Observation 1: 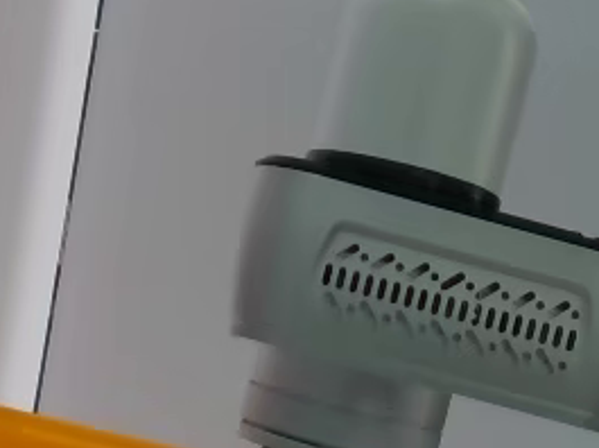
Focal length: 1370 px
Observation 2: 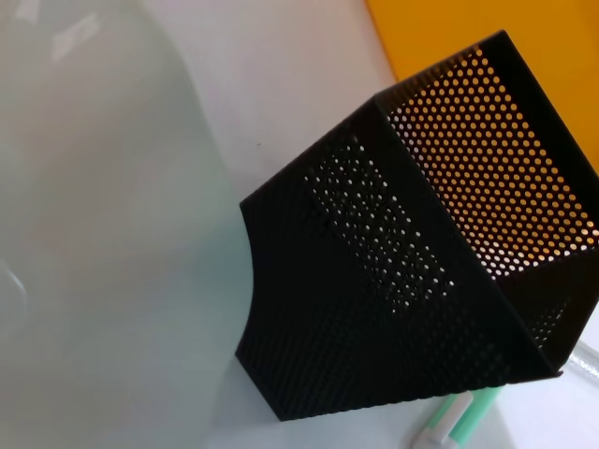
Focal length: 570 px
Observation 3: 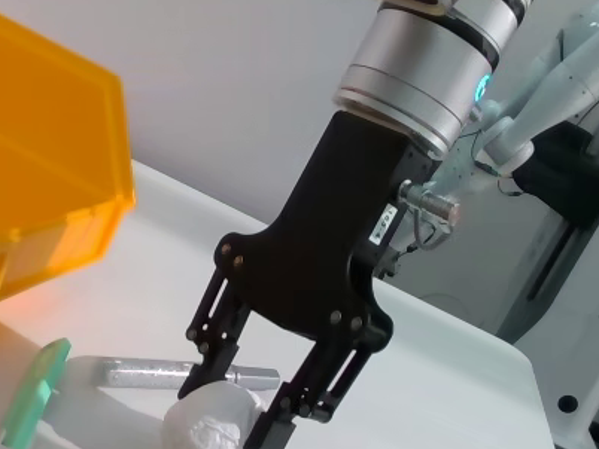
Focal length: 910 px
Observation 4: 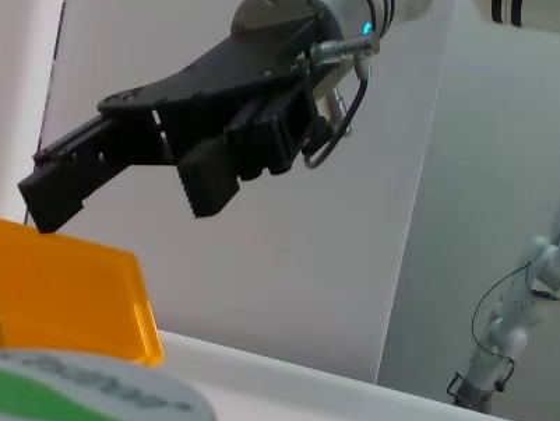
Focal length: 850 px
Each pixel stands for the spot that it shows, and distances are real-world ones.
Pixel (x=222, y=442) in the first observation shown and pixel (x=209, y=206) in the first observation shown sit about 0.152 m from each other.
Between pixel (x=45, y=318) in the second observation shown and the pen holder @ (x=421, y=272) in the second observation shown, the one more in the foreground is the pen holder @ (x=421, y=272) in the second observation shown.
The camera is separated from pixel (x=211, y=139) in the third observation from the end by 0.230 m.
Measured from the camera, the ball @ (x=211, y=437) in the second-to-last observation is 0.364 m away.
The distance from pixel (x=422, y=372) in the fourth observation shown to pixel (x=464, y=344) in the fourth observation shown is 0.134 m.
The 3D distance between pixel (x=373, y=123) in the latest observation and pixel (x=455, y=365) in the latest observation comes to 1.492 m.
